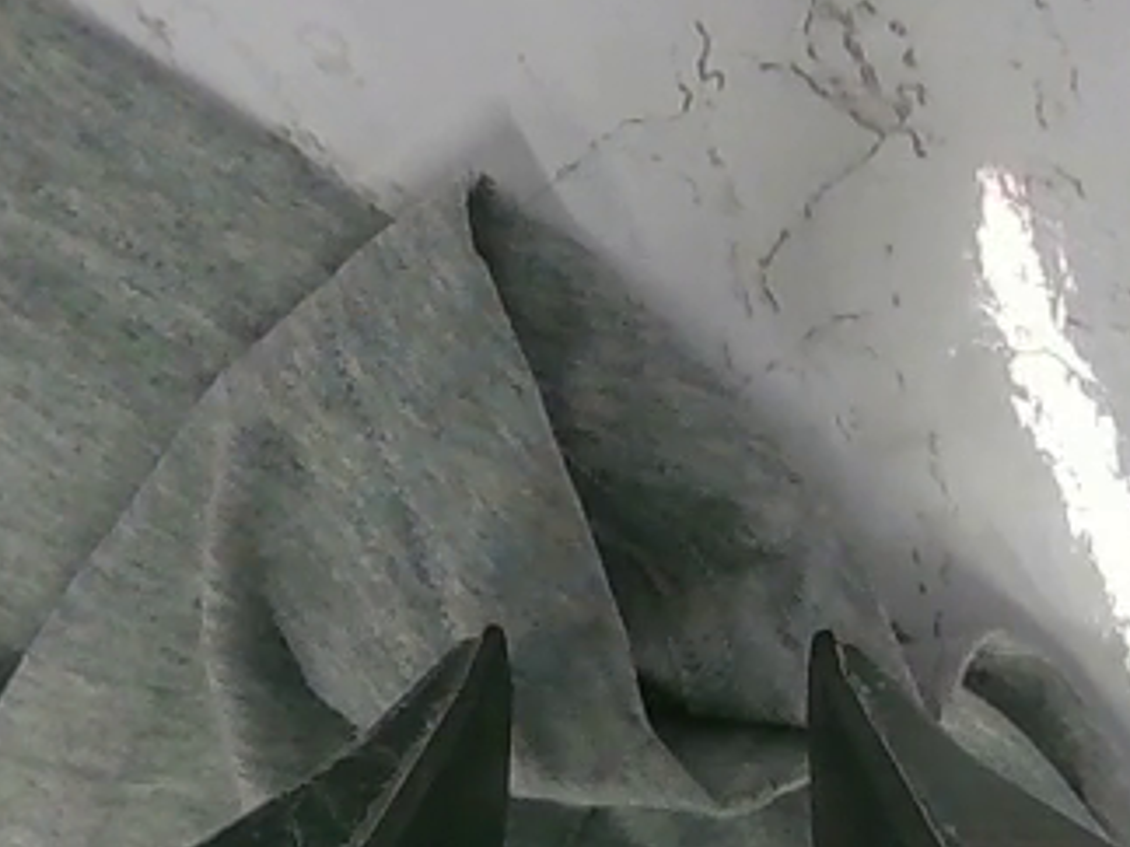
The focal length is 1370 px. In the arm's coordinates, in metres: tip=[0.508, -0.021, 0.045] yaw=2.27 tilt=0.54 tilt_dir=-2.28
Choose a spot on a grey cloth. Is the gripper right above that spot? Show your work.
Grey cloth: at (36, 456)
Where the gripper would land: (671, 596)
Offset right in the image ≈ -0.085 m
Offset up in the image ≈ 0.014 m
Image right, in the arm's axes = (cos(yaw), sin(yaw)) = (cos(2.27), sin(2.27)) = (-0.644, 0.765)
Image up, in the arm's axes = (-sin(yaw), cos(yaw)) = (-0.765, -0.644)
Move = offset right * image right + offset up * image up = -0.085 * (-0.644, 0.765) + 0.014 * (-0.765, -0.644) = (0.044, -0.074) m
Target = tip + move = (0.508, -0.021) + (0.044, -0.074) = (0.552, -0.095) m
Distance to move = sqrt(0.044^2 + (-0.074)^2) = 0.086 m
Lined up (within 0.02 m)? 0.086 >= 0.02, so no
